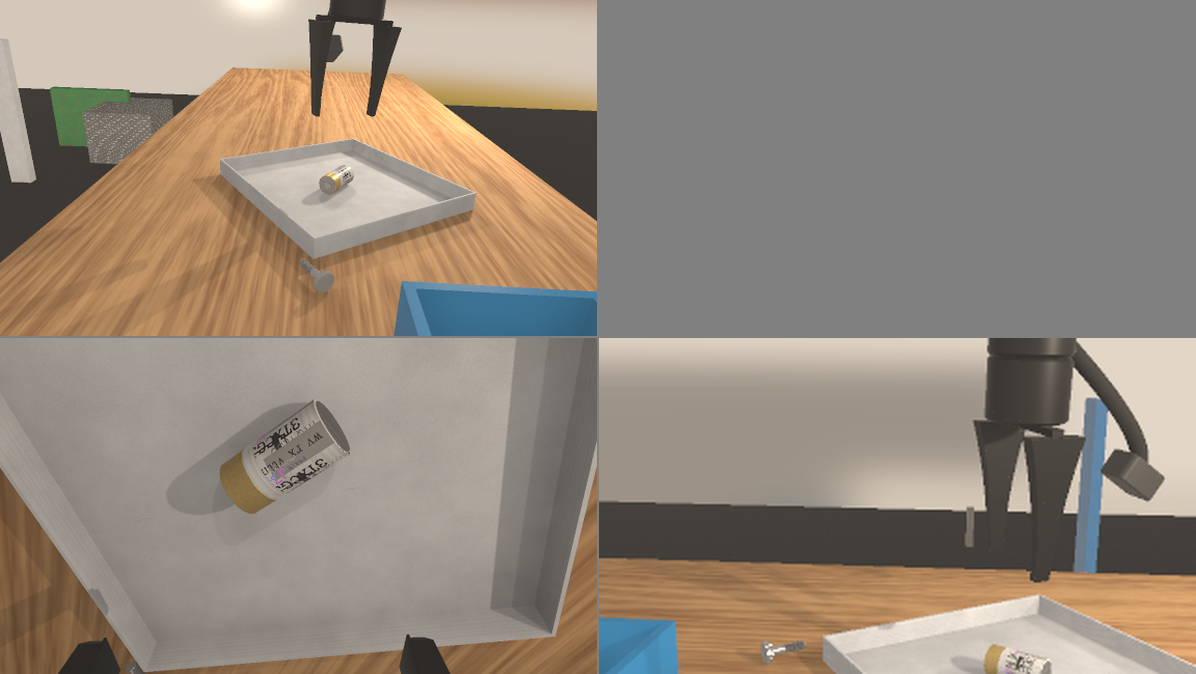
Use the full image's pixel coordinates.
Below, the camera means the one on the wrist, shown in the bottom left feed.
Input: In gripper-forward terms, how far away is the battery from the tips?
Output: 77 mm
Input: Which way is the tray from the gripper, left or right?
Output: right
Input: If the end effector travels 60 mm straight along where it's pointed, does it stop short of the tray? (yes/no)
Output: yes
